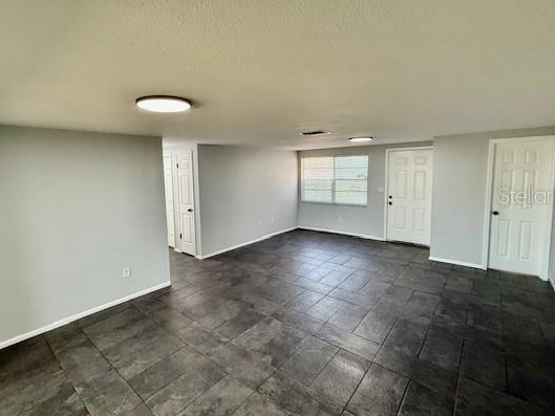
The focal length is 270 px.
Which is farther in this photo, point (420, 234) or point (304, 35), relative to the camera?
point (420, 234)

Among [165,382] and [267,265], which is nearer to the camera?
[165,382]

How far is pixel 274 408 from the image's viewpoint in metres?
1.98

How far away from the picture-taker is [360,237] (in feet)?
21.5

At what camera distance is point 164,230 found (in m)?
3.86

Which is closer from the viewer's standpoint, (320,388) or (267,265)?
(320,388)

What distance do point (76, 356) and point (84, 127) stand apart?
2262 mm

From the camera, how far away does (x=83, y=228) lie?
3.05 metres

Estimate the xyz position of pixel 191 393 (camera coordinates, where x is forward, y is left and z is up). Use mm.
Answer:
(2085, 661, -1402)

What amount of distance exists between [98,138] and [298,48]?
2.97 m

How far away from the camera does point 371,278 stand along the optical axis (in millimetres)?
4240

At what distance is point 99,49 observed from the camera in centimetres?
103

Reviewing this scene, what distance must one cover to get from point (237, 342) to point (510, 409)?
6.89 ft

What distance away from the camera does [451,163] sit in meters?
4.58

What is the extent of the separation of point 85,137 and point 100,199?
0.74m

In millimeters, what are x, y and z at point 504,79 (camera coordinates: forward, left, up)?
(1621, -1309, 755)

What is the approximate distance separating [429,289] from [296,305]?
1887 millimetres

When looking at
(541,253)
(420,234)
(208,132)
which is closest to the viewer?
(208,132)

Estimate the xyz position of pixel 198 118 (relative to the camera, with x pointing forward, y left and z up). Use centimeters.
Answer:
(249, 76, 85)

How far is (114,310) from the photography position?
326 centimetres

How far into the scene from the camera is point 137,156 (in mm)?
3445

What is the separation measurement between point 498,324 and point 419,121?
2314 millimetres

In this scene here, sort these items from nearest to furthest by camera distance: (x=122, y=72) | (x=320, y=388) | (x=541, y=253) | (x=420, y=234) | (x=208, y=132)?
(x=122, y=72) < (x=320, y=388) < (x=208, y=132) < (x=541, y=253) < (x=420, y=234)
